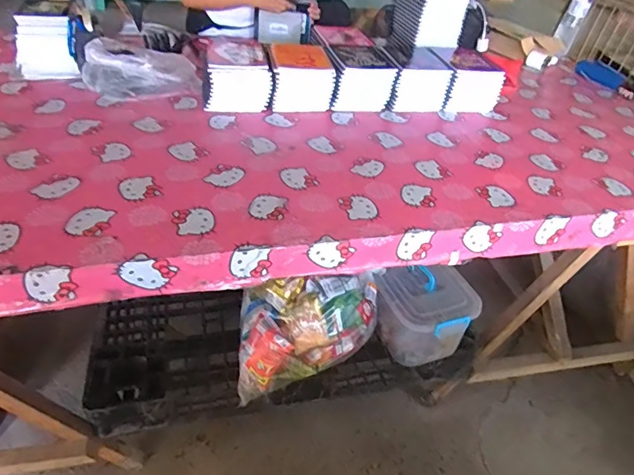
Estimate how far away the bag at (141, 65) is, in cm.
128.3
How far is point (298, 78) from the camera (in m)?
1.247
